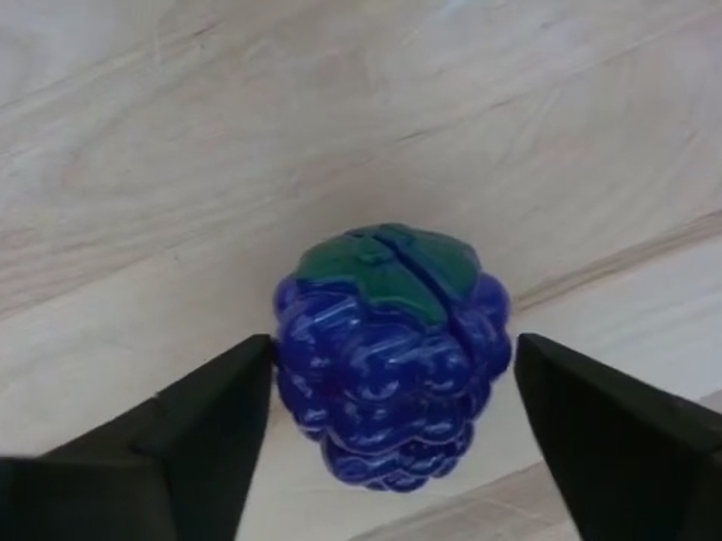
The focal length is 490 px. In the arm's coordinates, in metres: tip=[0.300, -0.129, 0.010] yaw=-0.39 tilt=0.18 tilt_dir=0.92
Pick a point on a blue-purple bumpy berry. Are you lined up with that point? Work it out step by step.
Blue-purple bumpy berry: pixel (393, 377)
Going straight down, the gripper lands at: (399, 359)
Gap right in the picture ≈ -0.005 m
Gap up in the picture ≈ 0.007 m, after correcting for the viewing angle (in raw pixels, the point is below the landing spot)
Picture right, in the arm's axes = (cos(yaw), sin(yaw)) = (cos(-0.39), sin(-0.39)) = (0.925, -0.380)
Picture up, in the arm's axes = (-sin(yaw), cos(yaw)) = (0.380, 0.925)
Move = gap right * picture right + gap up * picture up = -0.005 * (0.925, -0.380) + 0.007 * (0.380, 0.925) = (-0.002, 0.008) m
Target = tip + move = (0.300, -0.129) + (-0.002, 0.008) = (0.298, -0.121) m
Length of the move = sqrt((-0.002)^2 + 0.008^2) = 0.008 m
Lined up (within 0.02 m)? 0.008 < 0.02, so yes
